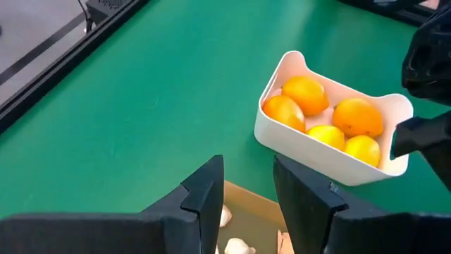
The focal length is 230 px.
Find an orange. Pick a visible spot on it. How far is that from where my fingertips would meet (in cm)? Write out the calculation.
Where the fingertips would meet: pixel (248, 169), depth ≈ 11.0 cm
Orange: pixel (301, 88), depth ≈ 34.9 cm
Ahead = object depth - fingertip depth = 34.9 - 11.0 = 23.9 cm
Right of the fingertips ≈ 10.3 cm
Down from the fingertips ≈ -8.1 cm
Total distance = sqrt(ahead^2 + right^2 + down^2) = sqrt(23.9^2 + 10.3^2 + (-8.1)^2) = 27.3 cm
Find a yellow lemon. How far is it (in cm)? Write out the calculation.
Pixel: (326, 133)
Opposite edges: (314, 127), (344, 142)
Apparent span = sqrt((344 - 314)^2 + (142 - 127)^2) = 34 px
Physical span ≈ 4.7 cm
Depth = focal length * physical span / apparent span = 230 * 4.7 / 34 = 31.8 cm
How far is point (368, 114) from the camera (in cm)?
33.4
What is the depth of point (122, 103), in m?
0.37
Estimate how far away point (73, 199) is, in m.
0.29
